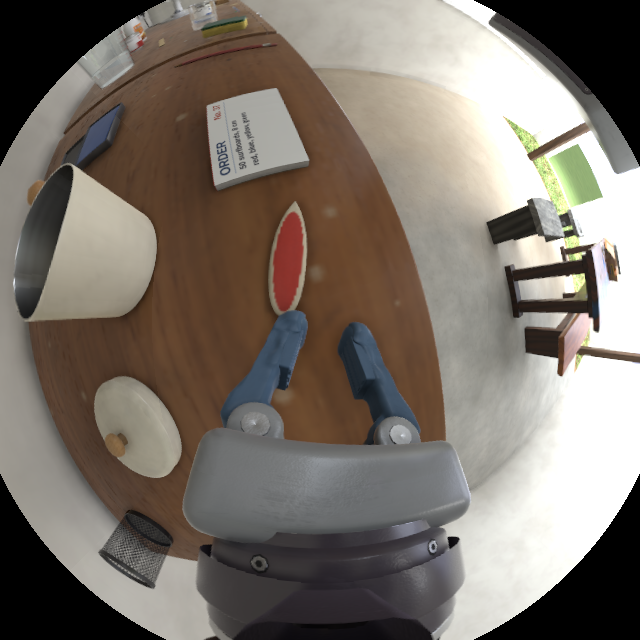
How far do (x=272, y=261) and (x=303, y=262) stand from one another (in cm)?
2.1

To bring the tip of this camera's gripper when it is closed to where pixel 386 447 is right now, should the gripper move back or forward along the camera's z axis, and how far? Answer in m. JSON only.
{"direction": "back", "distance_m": 0.076}

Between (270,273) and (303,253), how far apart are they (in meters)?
0.027

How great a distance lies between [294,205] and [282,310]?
78 millimetres

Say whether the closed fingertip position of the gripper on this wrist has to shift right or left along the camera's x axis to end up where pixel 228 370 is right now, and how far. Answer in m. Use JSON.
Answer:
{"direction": "left", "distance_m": 0.068}

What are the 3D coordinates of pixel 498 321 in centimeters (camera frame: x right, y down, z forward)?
(123.0, 1.0, 111.5)

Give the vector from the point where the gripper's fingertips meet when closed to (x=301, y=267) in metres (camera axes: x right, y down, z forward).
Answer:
(-0.014, -0.044, 0.020)

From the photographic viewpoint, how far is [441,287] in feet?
3.401

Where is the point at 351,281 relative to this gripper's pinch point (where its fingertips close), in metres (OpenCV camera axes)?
(0.021, -0.036, 0.029)

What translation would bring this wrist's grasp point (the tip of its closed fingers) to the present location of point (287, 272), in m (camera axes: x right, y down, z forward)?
(-0.024, -0.040, 0.019)

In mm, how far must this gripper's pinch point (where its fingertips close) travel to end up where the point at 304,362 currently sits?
37

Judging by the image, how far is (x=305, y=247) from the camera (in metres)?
0.144

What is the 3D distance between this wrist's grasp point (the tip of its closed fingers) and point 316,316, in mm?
29

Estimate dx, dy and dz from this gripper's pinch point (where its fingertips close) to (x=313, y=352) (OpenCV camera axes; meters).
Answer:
(-0.006, 0.015, 0.027)

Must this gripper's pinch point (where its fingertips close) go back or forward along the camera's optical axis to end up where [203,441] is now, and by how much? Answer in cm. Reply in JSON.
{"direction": "back", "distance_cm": 8.5}

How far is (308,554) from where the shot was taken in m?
0.020

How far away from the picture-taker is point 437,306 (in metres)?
1.036

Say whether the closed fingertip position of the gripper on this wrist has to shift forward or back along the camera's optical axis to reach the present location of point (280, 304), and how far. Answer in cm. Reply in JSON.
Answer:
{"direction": "forward", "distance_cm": 1.9}

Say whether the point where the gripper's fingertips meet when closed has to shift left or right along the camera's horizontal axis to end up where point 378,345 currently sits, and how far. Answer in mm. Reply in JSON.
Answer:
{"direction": "right", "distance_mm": 42}

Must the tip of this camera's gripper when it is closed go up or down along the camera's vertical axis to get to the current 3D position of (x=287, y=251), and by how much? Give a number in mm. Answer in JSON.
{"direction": "up", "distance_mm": 55}
